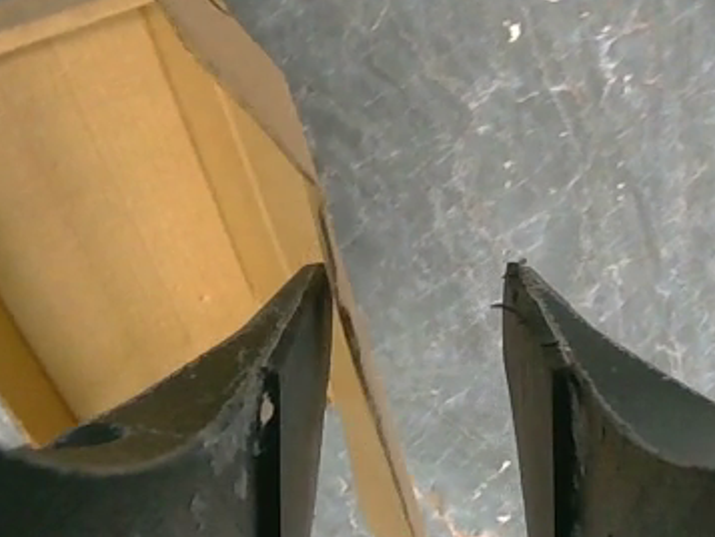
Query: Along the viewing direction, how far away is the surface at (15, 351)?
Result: Approx. 11.9 inches
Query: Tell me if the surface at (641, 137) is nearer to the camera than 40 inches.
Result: Yes
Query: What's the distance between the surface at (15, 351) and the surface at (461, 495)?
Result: Approx. 10.9 inches
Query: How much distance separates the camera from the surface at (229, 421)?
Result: Approx. 3.2 inches
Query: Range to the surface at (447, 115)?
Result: Approx. 13.3 inches
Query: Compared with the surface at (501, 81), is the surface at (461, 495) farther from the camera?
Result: Yes
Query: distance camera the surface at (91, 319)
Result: Approx. 12.6 inches
